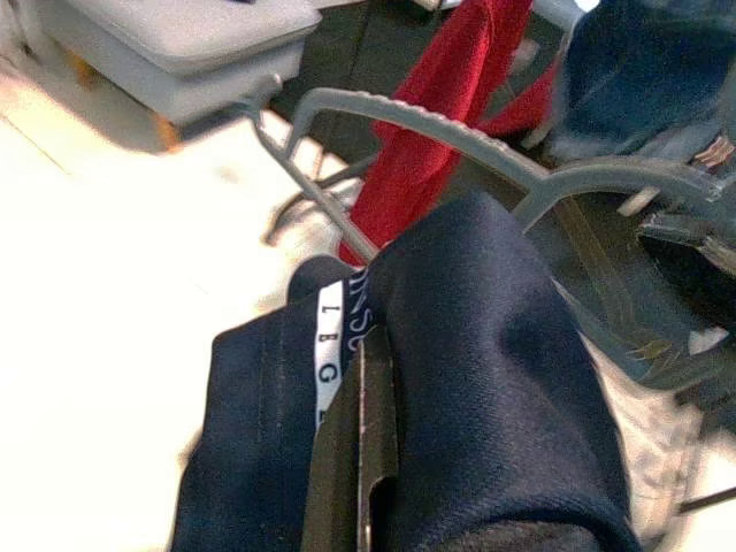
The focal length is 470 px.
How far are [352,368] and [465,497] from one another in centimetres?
3.7

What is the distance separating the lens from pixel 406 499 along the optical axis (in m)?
0.066

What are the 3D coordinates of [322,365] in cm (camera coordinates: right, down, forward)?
(-1.3, 2.5, 13.0)

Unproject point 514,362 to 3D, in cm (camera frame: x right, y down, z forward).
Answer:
(2.5, 1.5, 8.1)

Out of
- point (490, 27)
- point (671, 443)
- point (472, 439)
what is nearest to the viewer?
point (472, 439)

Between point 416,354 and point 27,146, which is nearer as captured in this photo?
point 416,354

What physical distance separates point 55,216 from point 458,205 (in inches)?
42.88

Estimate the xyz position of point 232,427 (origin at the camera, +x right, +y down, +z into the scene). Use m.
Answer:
(-0.040, 0.044, 0.135)

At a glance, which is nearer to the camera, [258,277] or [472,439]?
[472,439]

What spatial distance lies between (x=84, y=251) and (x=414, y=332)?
103.4 cm

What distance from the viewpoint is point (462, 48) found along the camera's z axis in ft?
2.138

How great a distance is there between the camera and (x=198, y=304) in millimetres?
949

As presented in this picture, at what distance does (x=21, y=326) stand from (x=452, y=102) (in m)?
0.819

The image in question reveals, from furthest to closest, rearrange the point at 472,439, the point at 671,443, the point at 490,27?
the point at 671,443 → the point at 490,27 → the point at 472,439

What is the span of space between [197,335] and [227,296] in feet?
0.365

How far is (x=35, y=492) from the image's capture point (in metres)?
0.675

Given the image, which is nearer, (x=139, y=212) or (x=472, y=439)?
(x=472, y=439)

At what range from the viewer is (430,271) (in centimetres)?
10.3

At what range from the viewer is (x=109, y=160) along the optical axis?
43.29 inches

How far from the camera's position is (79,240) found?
0.950 meters

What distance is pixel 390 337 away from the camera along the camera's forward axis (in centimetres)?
10.2

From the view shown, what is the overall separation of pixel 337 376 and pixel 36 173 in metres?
1.170

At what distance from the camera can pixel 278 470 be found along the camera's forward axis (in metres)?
0.118
